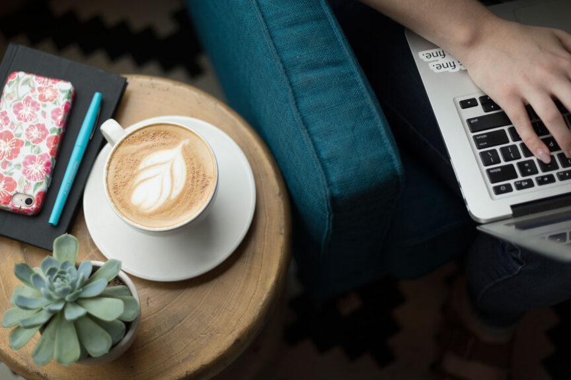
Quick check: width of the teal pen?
1.0 cm.
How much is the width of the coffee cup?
10.1 cm.
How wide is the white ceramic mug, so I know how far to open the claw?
10.2 cm.
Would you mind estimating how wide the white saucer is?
15.7 cm.
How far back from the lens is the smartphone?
59.8 cm.
